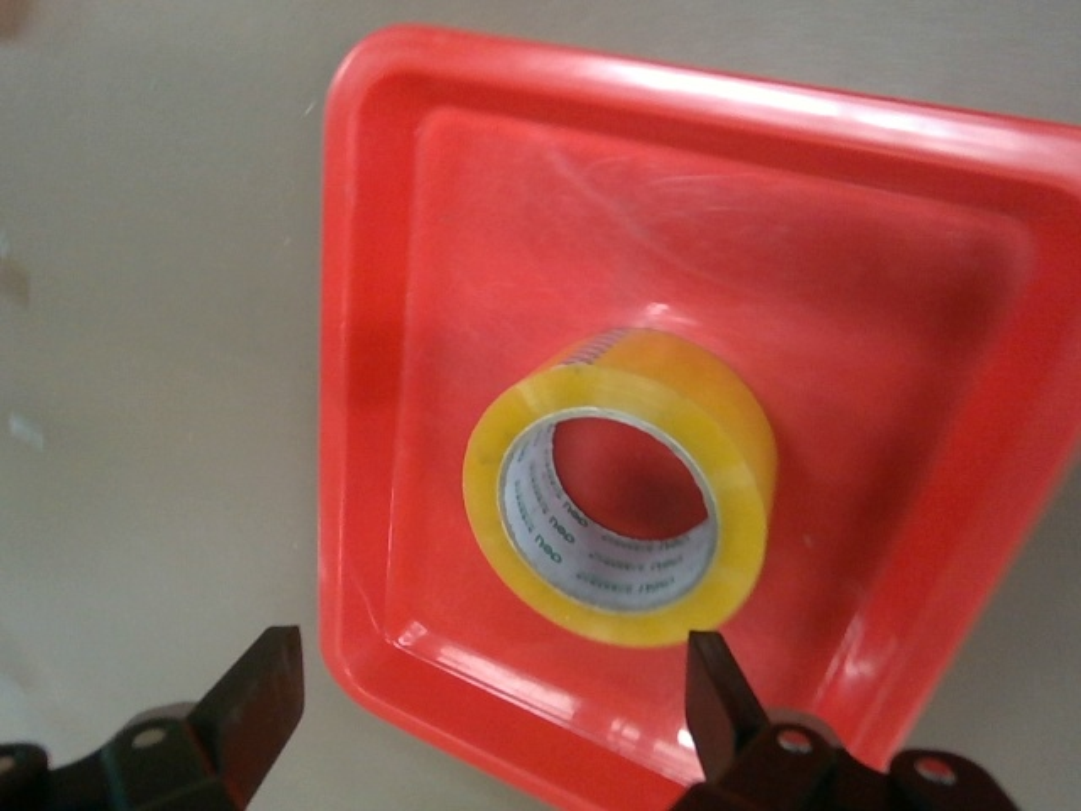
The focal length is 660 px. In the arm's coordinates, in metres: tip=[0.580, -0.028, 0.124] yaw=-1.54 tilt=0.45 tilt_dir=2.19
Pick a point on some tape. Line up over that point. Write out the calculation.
Tape: at (620, 587)
Where the gripper would land: (630, 447)
Error right in the picture ≈ 0.007 m
Error up in the picture ≈ -0.044 m
Picture right, in the arm's axes = (cos(yaw), sin(yaw)) = (cos(-1.54), sin(-1.54)) = (0.031, -1.000)
Picture up, in the arm's axes = (-sin(yaw), cos(yaw)) = (1.000, 0.031)
Move = error right × picture right + error up × picture up = 0.007 × (0.031, -1.000) + (-0.044) × (1.000, 0.031) = (-0.044, -0.008) m
Goal = tip + move = (0.580, -0.028) + (-0.044, -0.008) = (0.536, -0.036) m
Distance to move = √((-0.044)² + (-0.008)²) = 0.045 m
Lined up to begin with (within 0.02 m)? 0.045 ≥ 0.02, so no
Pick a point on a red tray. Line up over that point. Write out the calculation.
Red tray: at (872, 254)
Where the gripper would land: (630, 447)
Error right in the picture ≈ 0.080 m
Error up in the picture ≈ 0.085 m
Picture right, in the arm's axes = (cos(yaw), sin(yaw)) = (cos(-1.54), sin(-1.54)) = (0.031, -1.000)
Picture up, in the arm's axes = (-sin(yaw), cos(yaw)) = (1.000, 0.031)
Move = error right × picture right + error up × picture up = 0.080 × (0.031, -1.000) + 0.085 × (1.000, 0.031) = (0.087, -0.077) m
Goal = tip + move = (0.580, -0.028) + (0.087, -0.077) = (0.667, -0.105) m
Distance to move = √(0.087² + (-0.077)²) = 0.116 m
Lined up to begin with (within 0.02 m)? 0.116 ≥ 0.02, so no
